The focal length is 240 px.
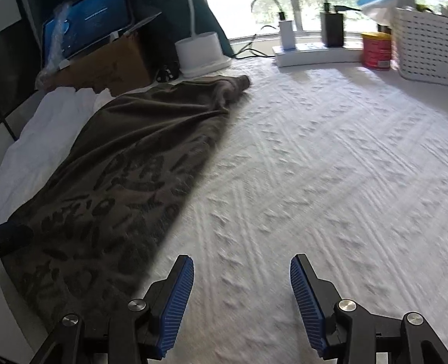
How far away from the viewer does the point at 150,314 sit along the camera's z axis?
7.4 cm

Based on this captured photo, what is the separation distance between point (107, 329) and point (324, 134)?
0.218 metres

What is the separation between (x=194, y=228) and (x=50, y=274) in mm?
134

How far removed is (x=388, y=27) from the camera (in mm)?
266

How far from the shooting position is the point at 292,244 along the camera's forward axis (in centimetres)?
13.7

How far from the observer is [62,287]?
141mm

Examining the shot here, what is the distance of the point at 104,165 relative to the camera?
23.7cm

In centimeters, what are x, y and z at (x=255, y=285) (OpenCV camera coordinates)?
(1.7, 5.8, 12.4)

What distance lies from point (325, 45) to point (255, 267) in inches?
15.37

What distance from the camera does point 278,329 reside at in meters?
0.102

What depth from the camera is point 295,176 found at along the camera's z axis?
0.177 m

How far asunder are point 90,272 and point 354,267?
17.5 cm

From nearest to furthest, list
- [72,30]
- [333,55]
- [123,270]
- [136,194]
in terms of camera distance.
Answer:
[123,270], [136,194], [333,55], [72,30]

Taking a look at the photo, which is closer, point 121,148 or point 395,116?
point 395,116

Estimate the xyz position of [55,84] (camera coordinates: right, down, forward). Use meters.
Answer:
(-0.387, -0.228, 0.412)

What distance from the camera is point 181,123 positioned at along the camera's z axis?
0.240m

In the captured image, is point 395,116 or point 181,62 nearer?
point 395,116
